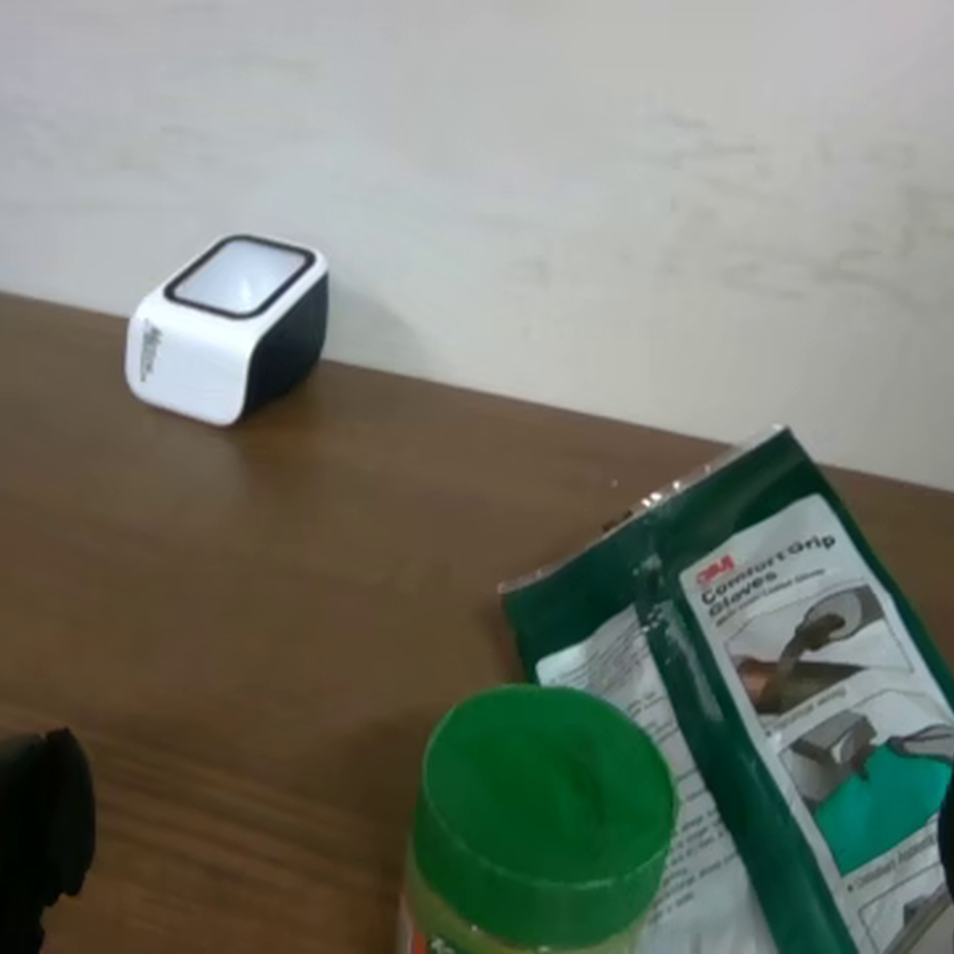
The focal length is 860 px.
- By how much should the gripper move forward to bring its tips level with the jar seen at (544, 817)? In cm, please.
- 8.1 cm or so.
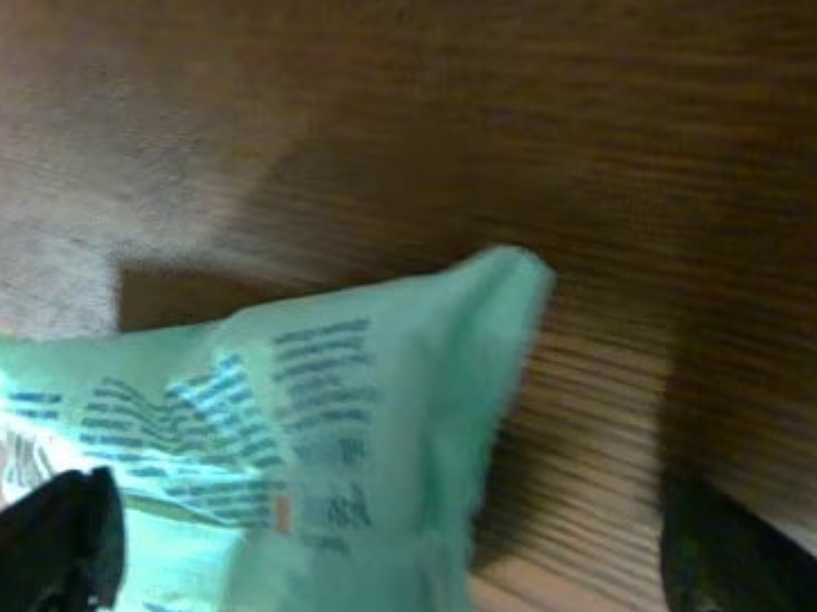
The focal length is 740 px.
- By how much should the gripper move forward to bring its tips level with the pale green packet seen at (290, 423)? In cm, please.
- 1.2 cm or so.
